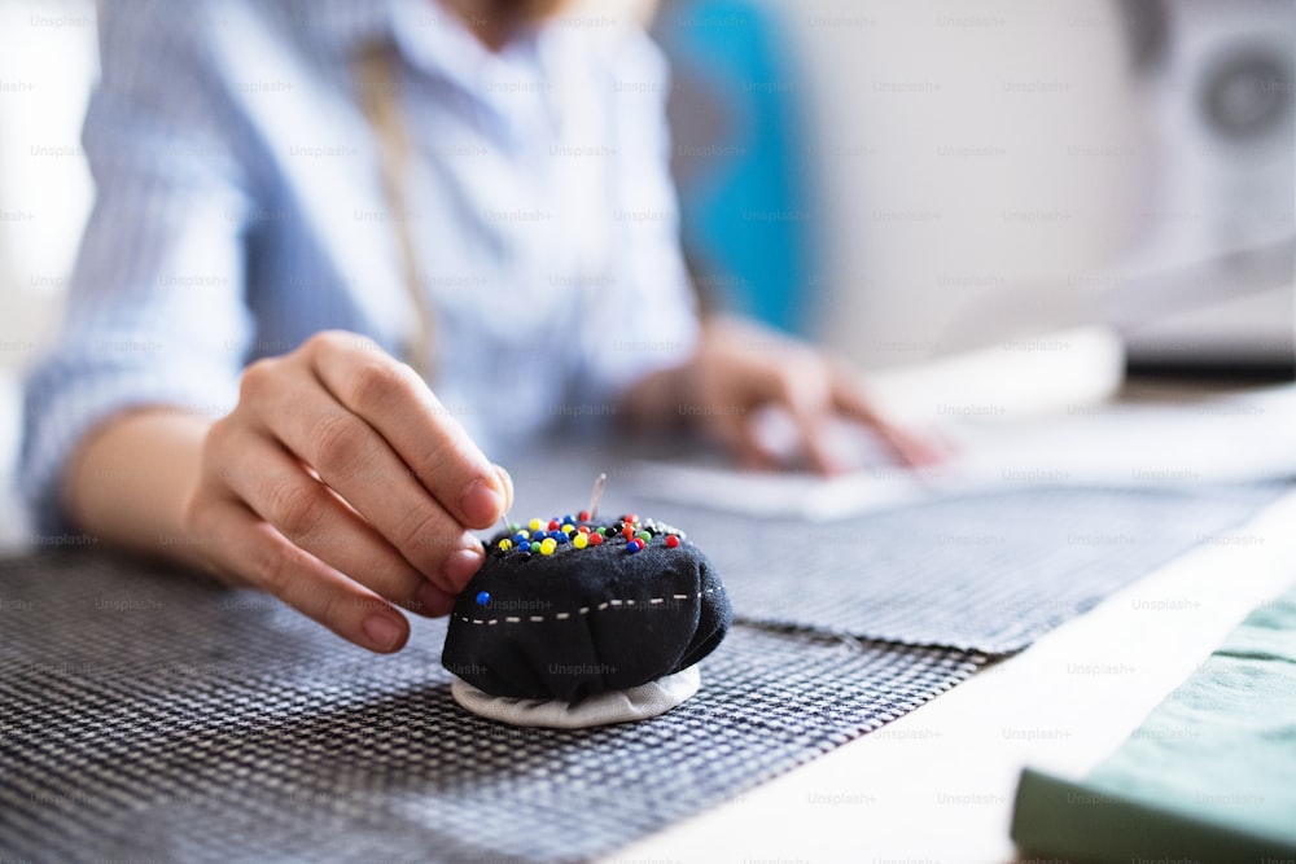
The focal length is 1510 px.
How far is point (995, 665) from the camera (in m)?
0.510
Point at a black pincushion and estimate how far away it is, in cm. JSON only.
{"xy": [585, 610], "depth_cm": 45.4}
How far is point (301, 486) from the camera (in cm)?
53.0
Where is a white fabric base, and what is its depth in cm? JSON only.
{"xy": [585, 707], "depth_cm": 46.4}
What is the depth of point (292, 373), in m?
0.536
